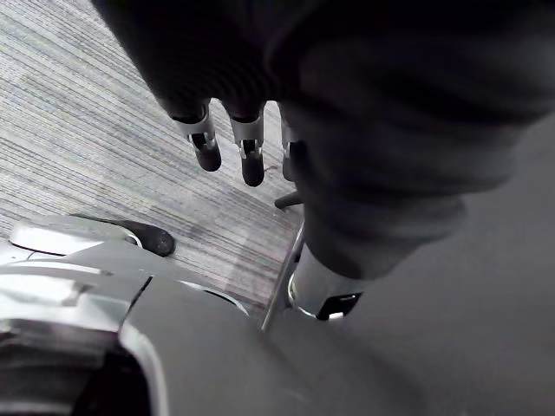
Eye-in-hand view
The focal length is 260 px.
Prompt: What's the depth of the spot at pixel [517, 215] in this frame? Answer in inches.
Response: 7.2

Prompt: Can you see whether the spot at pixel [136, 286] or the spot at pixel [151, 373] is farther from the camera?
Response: spot at pixel [136, 286]

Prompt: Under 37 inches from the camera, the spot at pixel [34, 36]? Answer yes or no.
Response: Yes

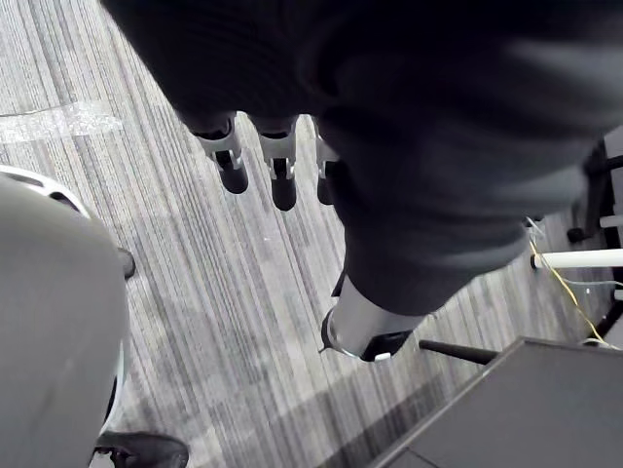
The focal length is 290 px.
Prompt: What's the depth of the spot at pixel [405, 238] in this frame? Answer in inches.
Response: 3.1

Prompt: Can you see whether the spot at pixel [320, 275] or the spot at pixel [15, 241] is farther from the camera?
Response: spot at pixel [320, 275]

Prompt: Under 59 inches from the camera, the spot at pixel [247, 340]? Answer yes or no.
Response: Yes

